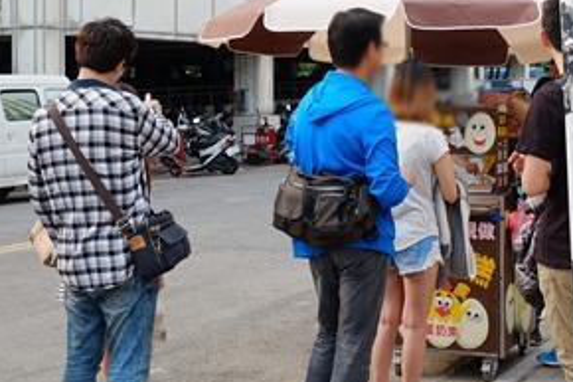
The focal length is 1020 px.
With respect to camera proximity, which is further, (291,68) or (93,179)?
(291,68)

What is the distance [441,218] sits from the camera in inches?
194

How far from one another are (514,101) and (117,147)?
2388mm

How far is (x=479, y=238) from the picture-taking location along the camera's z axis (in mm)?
5739

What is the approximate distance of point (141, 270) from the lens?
4035 mm

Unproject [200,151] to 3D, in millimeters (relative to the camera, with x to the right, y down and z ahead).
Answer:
(-1736, -819, 21082)

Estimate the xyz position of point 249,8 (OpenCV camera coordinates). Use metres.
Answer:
(-0.23, -1.12, 6.28)

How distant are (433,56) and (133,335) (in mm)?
3404

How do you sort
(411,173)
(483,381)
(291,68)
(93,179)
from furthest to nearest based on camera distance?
1. (291,68)
2. (483,381)
3. (411,173)
4. (93,179)

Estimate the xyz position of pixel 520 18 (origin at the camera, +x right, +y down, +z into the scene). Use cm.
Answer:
(128, -94, 544)

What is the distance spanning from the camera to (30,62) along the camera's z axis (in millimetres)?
18521

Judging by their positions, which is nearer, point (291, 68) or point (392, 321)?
point (392, 321)

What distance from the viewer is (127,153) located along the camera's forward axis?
3978mm

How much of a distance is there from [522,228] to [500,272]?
97cm

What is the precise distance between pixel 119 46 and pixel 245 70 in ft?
71.5

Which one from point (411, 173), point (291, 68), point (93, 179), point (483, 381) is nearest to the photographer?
point (93, 179)

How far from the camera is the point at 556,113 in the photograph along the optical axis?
3.90 meters

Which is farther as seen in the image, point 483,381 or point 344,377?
point 483,381

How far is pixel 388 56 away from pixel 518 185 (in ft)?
8.19

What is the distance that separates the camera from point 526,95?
5.62 meters

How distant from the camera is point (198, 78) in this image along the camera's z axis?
84.5 ft

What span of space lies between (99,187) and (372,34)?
1186 millimetres

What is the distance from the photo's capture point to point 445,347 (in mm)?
5859
